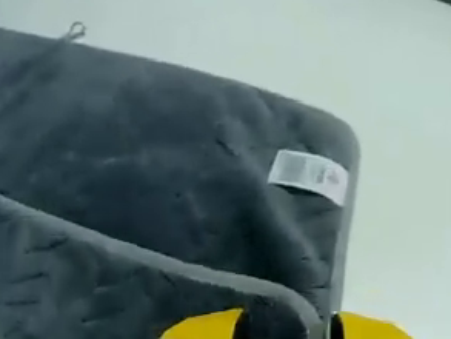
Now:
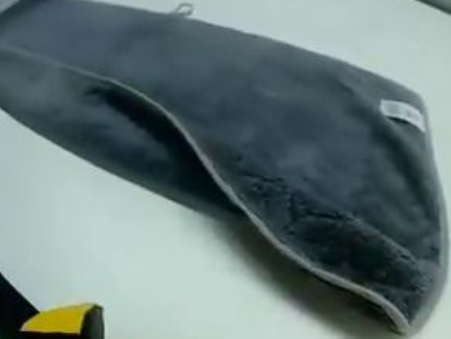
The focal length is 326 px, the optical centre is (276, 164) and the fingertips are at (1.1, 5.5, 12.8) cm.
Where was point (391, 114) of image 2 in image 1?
[285, 181]
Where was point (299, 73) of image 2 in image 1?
[168, 119]
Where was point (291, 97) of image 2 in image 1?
[137, 164]
